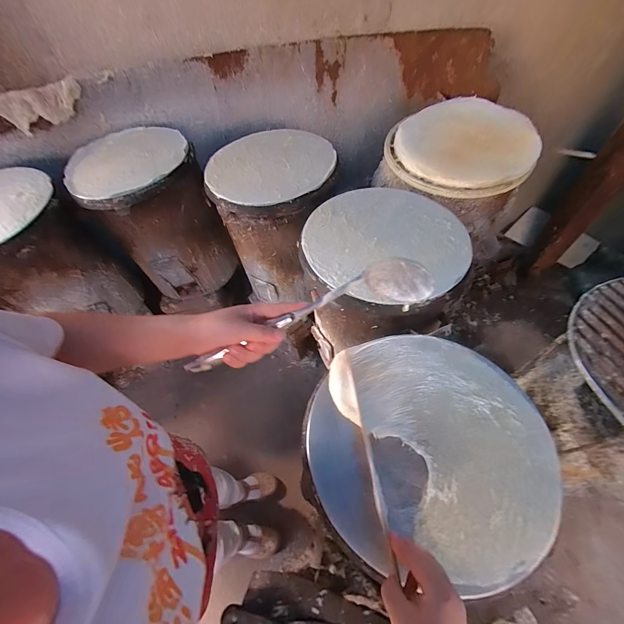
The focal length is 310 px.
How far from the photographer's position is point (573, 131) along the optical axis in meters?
1.15

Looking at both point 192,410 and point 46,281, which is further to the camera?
point 192,410

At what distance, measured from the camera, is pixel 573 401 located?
27.74 inches

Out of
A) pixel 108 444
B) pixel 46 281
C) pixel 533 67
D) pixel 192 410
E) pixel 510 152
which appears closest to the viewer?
pixel 108 444

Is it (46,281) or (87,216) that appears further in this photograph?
(87,216)

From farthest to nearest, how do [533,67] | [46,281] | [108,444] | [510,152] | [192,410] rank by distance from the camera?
1. [192,410]
2. [533,67]
3. [46,281]
4. [510,152]
5. [108,444]

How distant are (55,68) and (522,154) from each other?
1.83 metres

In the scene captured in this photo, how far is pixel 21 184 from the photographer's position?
959 mm

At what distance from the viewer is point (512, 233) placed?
1.61 meters

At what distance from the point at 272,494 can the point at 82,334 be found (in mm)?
1081

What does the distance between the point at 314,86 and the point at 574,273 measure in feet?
5.23

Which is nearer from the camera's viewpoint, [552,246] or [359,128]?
[359,128]

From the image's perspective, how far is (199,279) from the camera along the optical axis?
1.26 metres

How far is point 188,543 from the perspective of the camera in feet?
0.98

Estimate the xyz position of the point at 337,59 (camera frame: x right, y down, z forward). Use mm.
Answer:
(87, -859, 1048)

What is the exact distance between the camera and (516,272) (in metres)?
1.66

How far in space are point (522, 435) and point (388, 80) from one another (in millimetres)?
1162

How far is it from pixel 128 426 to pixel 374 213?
663 millimetres

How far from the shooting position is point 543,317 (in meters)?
1.52

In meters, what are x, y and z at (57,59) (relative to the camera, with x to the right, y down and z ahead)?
(-1.058, -1.046, 1.280)

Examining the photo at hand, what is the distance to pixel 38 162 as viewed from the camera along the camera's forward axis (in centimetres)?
115.1

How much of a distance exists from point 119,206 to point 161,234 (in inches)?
6.09

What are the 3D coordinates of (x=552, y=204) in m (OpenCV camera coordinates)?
(1.117, -0.500, 1.429)
